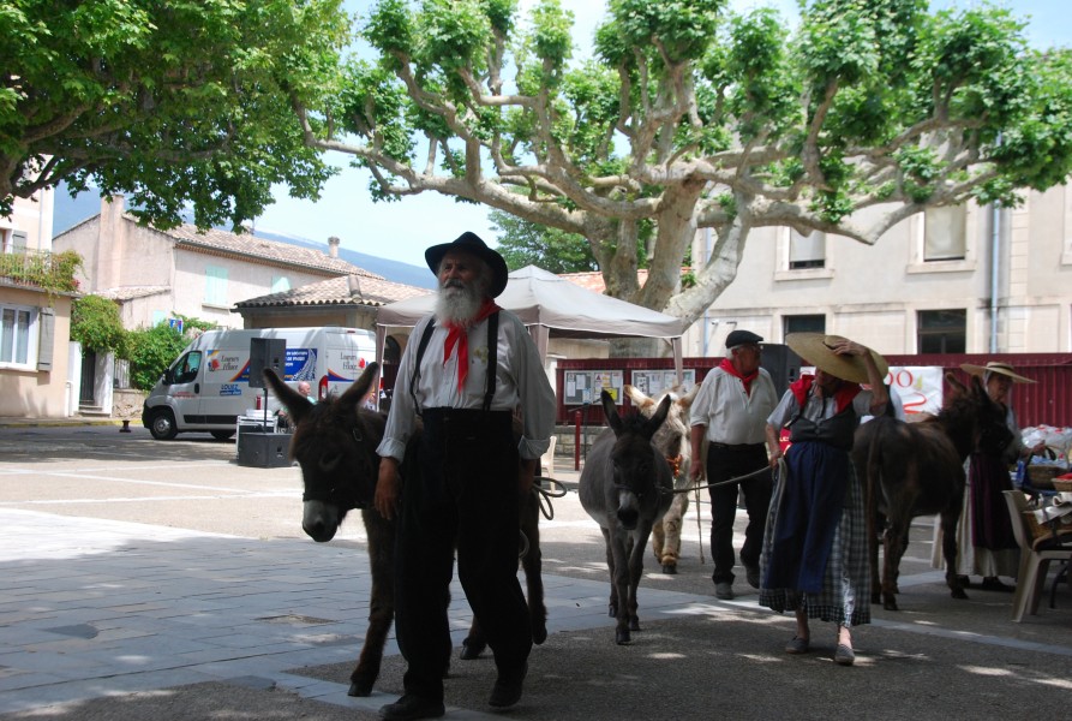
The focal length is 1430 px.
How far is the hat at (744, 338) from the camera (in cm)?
927.0
